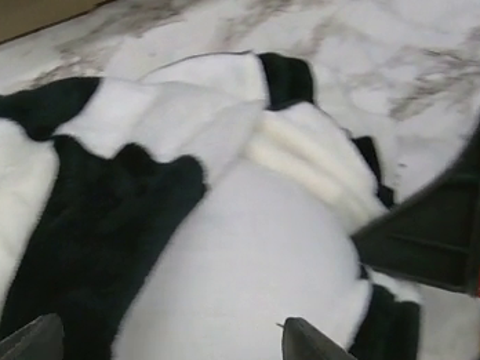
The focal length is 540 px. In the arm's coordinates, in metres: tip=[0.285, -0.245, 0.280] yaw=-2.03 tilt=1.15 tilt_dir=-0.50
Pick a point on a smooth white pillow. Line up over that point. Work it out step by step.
Smooth white pillow: at (226, 288)
Where the gripper would land: (162, 357)
Error right in the image: about 0.028 m
Error up in the image: about 0.031 m
Image right, in the arm's axes = (cos(yaw), sin(yaw)) = (cos(-2.03), sin(-2.03)) = (-0.443, -0.896)
Image up, in the arm's axes = (-sin(yaw), cos(yaw)) = (0.896, -0.443)
Move = error right * image right + error up * image up = 0.028 * (-0.443, -0.896) + 0.031 * (0.896, -0.443) = (0.015, -0.039) m
New position = tip + move = (0.285, -0.245) + (0.015, -0.039) = (0.300, -0.284) m
Distance to move = sqrt(0.015^2 + (-0.039)^2) = 0.042 m
Lined up before moving (within 0.02 m)? 0.042 >= 0.02, so no
